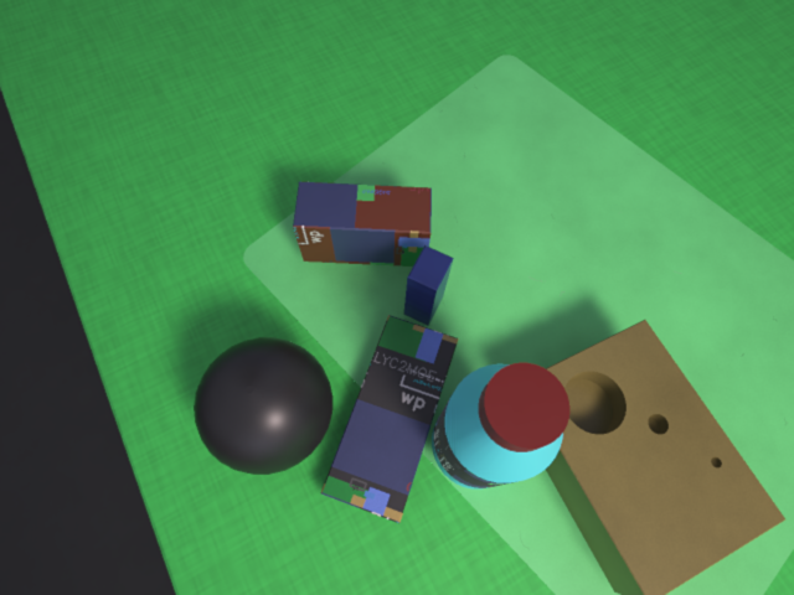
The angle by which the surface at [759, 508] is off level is 0 deg.
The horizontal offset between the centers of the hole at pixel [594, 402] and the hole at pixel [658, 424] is 3.2 centimeters.
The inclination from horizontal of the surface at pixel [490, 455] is 64 deg.
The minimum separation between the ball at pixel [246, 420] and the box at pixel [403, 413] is 1.1 centimeters.
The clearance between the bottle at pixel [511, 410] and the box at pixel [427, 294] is 4.8 centimeters.
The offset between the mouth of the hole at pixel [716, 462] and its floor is 0.4 centimeters.
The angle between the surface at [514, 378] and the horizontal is 0 deg.
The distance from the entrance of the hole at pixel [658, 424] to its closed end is 0.8 centimeters.
